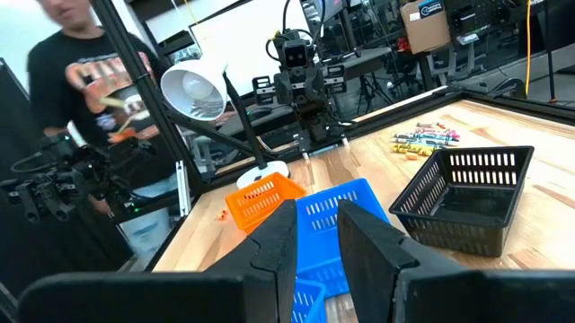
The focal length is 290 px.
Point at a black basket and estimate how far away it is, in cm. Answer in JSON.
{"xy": [454, 206], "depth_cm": 37.2}
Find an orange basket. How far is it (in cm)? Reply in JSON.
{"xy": [254, 202], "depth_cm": 55.9}
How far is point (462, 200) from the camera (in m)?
0.376
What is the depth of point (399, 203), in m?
0.338
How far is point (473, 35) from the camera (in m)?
2.025
